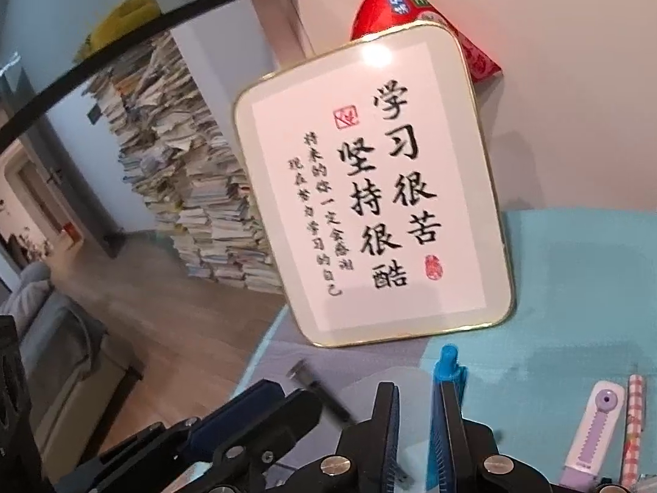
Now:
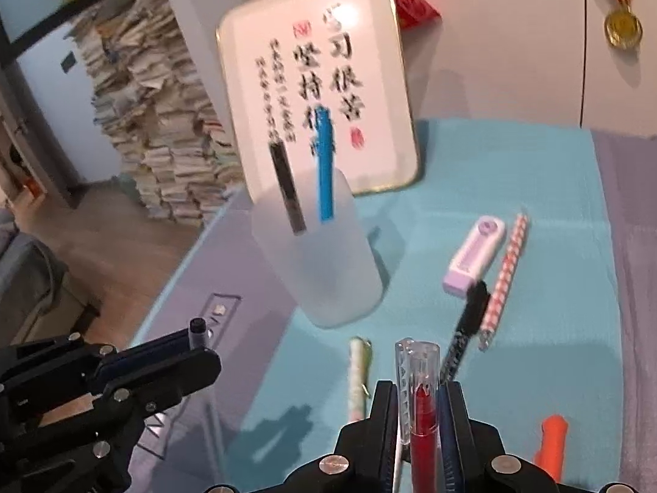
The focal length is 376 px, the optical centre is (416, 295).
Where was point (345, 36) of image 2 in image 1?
[408, 129]
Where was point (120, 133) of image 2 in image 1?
[151, 192]
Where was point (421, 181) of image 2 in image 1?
[515, 316]
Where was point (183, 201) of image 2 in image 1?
[224, 262]
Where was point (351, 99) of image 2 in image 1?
[424, 218]
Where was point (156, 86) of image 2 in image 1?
[184, 148]
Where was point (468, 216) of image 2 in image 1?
[578, 375]
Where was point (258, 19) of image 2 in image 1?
[284, 103]
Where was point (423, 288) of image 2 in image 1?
hidden
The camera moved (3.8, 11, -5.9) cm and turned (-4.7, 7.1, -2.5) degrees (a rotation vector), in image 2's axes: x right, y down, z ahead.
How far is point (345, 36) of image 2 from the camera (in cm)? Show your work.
Same point in image 1: (408, 129)
Lens distortion: too large to triangulate
Depth by eye ~ 29.4 cm
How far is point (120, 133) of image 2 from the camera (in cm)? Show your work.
Same point in image 1: (151, 192)
Lens distortion: too large to triangulate
Depth by eye ~ 101.1 cm
